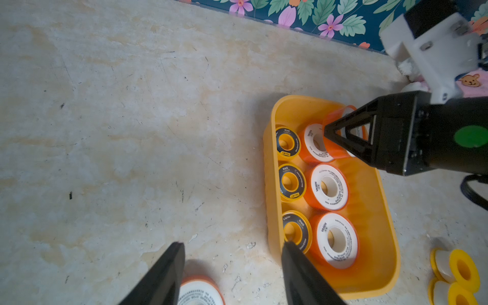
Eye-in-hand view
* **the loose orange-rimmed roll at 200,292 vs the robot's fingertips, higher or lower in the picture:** lower
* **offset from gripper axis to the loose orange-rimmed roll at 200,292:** left: 0.041 meters, down: 0.133 meters
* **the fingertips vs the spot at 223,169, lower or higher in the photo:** lower
